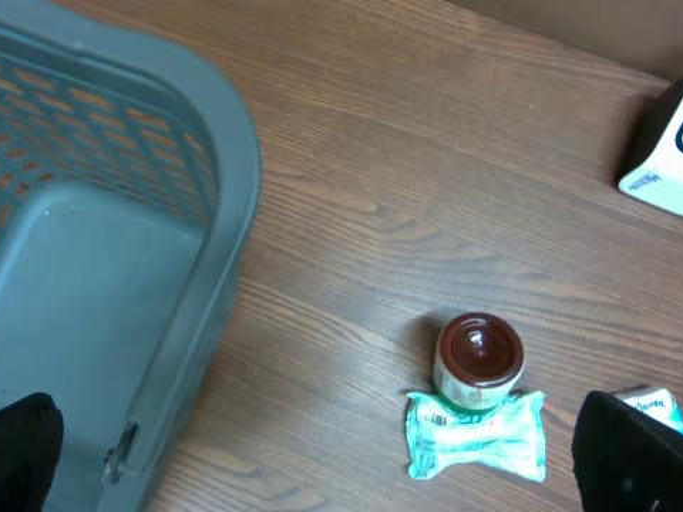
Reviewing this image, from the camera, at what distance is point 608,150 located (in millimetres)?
512

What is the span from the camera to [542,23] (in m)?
0.52

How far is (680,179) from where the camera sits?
45.4 cm

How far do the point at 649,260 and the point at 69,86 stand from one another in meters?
0.53

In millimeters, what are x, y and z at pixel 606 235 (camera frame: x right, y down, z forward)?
(270, -21, 494)

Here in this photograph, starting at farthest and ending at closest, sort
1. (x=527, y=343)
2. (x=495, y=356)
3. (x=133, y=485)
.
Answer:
1. (x=527, y=343)
2. (x=495, y=356)
3. (x=133, y=485)

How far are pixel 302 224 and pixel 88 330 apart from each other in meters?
0.23

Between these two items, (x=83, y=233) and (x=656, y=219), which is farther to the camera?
(x=656, y=219)

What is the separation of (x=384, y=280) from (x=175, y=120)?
0.29 meters

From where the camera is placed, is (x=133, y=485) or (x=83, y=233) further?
(x=83, y=233)

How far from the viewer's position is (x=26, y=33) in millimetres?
193

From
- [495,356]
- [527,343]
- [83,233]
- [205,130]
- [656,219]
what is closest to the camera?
[205,130]

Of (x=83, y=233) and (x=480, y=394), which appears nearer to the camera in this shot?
(x=480, y=394)

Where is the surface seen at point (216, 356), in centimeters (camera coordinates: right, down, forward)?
(-12.3, 9.8, 44.5)

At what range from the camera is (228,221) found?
0.19 meters

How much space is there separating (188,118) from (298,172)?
0.909 ft

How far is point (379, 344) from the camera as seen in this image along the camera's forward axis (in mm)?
459

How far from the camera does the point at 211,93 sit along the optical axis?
0.642ft

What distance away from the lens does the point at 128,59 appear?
19.4 cm

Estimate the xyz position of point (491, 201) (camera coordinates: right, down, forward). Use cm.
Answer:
(15.4, -5.7, 49.3)

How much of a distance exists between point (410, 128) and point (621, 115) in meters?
0.23

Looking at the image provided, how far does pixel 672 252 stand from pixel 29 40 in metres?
0.57

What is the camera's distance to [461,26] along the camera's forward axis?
1.734ft
